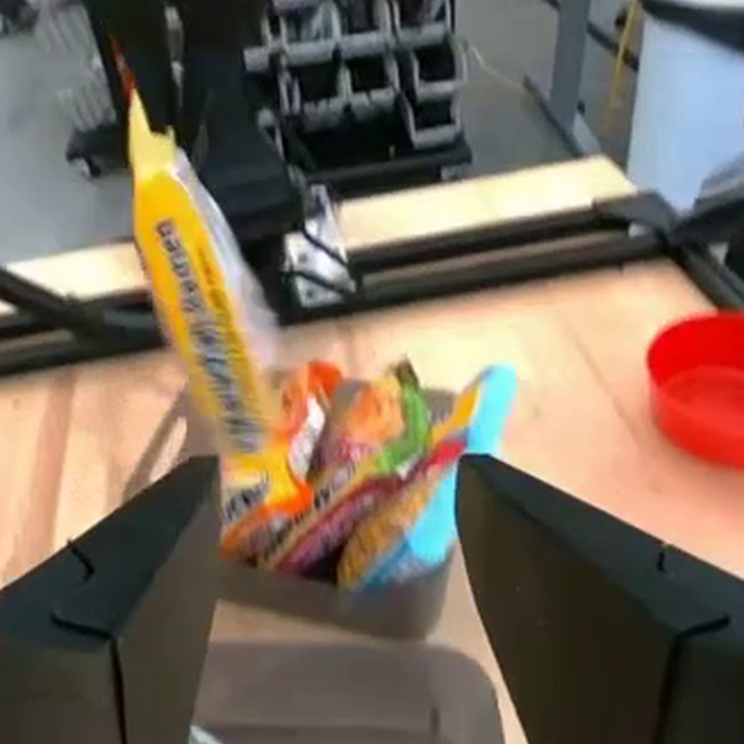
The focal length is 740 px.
Q: Is the held packet at x=201, y=317 leftward or rightward of the gripper? Return JSON.
A: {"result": "left"}
Q: Approach-axis distance from fingertips to the held packet at x=201, y=317, please. Report lengths in centimeters. Return JSON.
A: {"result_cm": 18.5}
